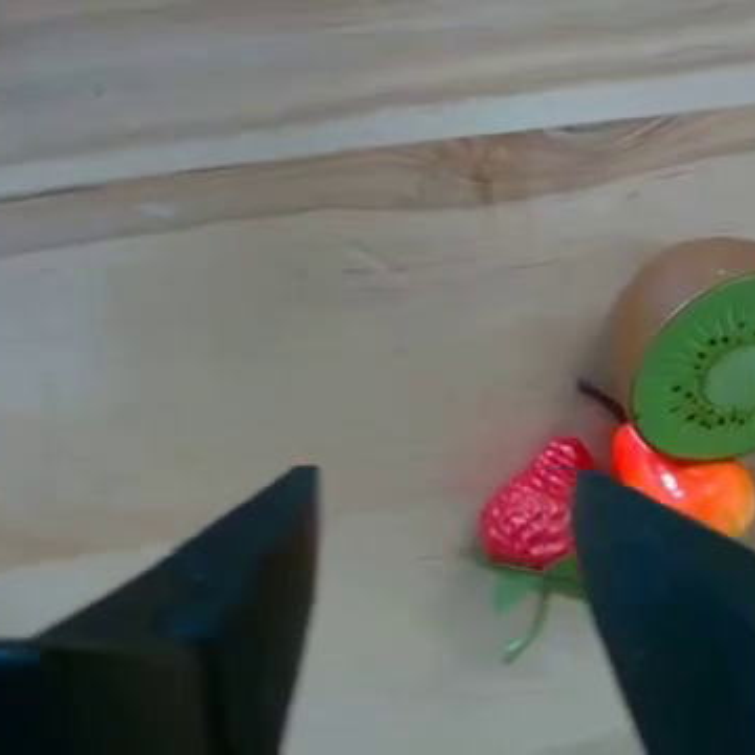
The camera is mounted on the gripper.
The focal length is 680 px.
finger alignment to the strawberry (mm; positive means right and up)	(26, -25)
measured fingertip distance to the orange pear (mm)	78
the strawberry approach depth from the jaw tips (mm)	39
